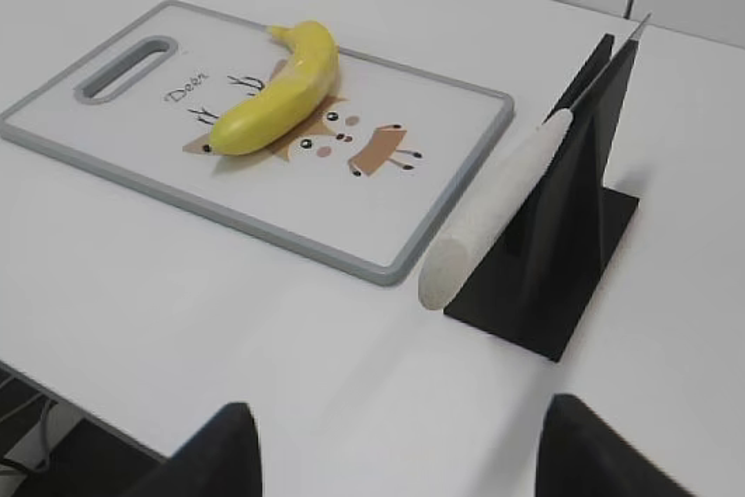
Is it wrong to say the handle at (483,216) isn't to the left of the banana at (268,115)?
no
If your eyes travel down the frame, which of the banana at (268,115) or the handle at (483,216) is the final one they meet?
the handle
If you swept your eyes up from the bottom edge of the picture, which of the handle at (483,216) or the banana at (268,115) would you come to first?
the handle
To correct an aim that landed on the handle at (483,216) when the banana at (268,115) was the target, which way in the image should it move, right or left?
left
